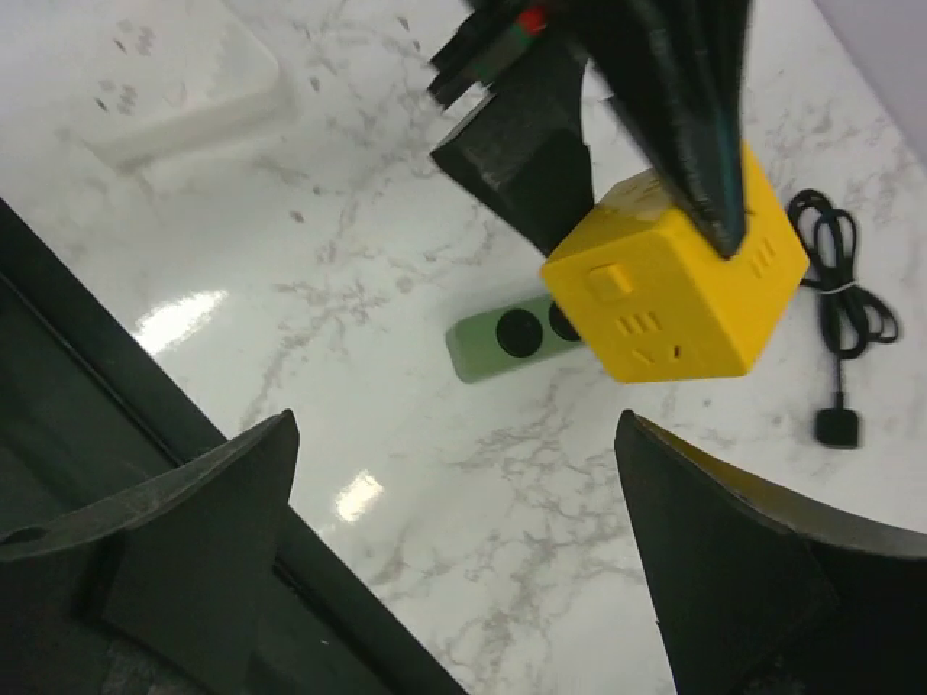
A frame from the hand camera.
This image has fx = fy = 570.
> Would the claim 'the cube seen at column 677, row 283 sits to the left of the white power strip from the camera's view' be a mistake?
yes
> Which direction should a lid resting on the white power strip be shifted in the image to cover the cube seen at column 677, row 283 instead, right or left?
right
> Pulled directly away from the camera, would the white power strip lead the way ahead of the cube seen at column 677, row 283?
yes
